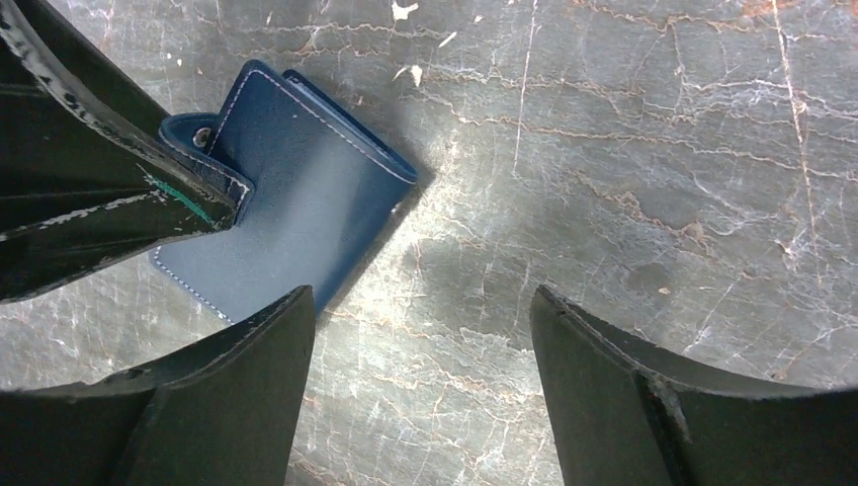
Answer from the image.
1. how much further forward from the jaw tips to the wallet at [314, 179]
51 mm
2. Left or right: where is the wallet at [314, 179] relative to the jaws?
left
